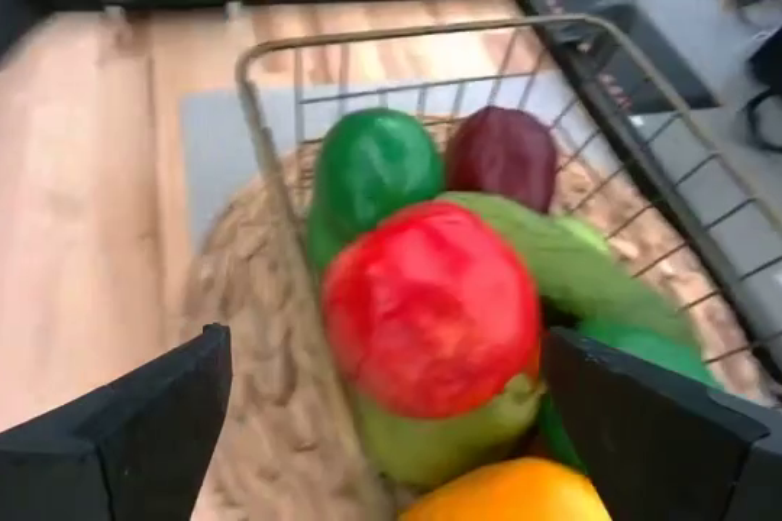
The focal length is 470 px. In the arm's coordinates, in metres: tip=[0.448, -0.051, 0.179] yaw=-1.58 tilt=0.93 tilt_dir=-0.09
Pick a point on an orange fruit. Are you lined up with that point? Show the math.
Orange fruit: pixel (524, 489)
Going straight down, the gripper lands at: (337, 468)
Gap right in the picture ~ 0.059 m
Gap up in the picture ~ -0.021 m
Picture right, in the arm's axes = (cos(yaw), sin(yaw)) = (cos(-1.58), sin(-1.58)) = (-0.009, -1.000)
Picture up, in the arm's axes = (-sin(yaw), cos(yaw)) = (1.000, -0.009)
Move = gap right * picture right + gap up * picture up = 0.059 * (-0.009, -1.000) + (-0.021) * (1.000, -0.009) = (-0.022, -0.059) m
Goal = tip + move = (0.448, -0.051) + (-0.022, -0.059) = (0.426, -0.110) m
Length of the move = sqrt((-0.022)**2 + (-0.059)**2) = 0.063 m
Lined up (within 0.02 m)? 0.063 >= 0.02, so no
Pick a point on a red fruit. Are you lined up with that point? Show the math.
Red fruit: pixel (429, 294)
Going straight down, the gripper lands at: (337, 468)
Gap right in the picture ~ 0.018 m
Gap up in the picture ~ 0.031 m
Picture right, in the arm's axes = (cos(yaw), sin(yaw)) = (cos(-1.58), sin(-1.58)) = (-0.009, -1.000)
Picture up, in the arm's axes = (-sin(yaw), cos(yaw)) = (1.000, -0.009)
Move = gap right * picture right + gap up * picture up = 0.018 * (-0.009, -1.000) + 0.031 * (1.000, -0.009) = (0.031, -0.018) m
Goal = tip + move = (0.448, -0.051) + (0.031, -0.018) = (0.479, -0.069) m
Length of the move = sqrt(0.031**2 + (-0.018)**2) = 0.036 m
Lined up (within 0.02 m)? 0.036 >= 0.02, so no
